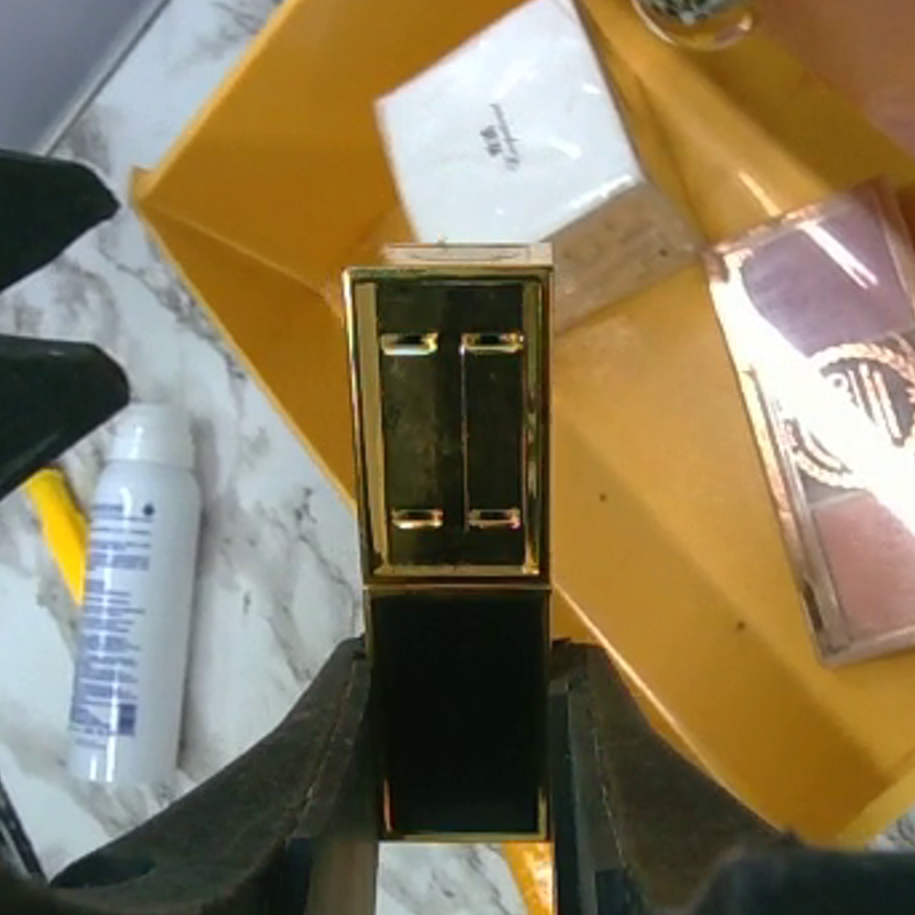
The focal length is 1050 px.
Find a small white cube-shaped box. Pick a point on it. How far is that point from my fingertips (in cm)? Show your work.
Where the fingertips would meet: pixel (489, 665), depth ≈ 14.9 cm
Small white cube-shaped box: pixel (513, 148), depth ≈ 23.7 cm
Ahead = object depth - fingertip depth = 23.7 - 14.9 = 8.8 cm
Right of the fingertips ≈ 0.2 cm
Down from the fingertips ≈ -10.6 cm
Straight-line distance = √(ahead² + right² + down²) = √(8.8² + 0.2² + (-10.6)²) = 13.8 cm
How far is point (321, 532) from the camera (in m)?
0.43
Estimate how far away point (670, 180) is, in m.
0.25
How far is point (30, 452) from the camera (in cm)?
17.4
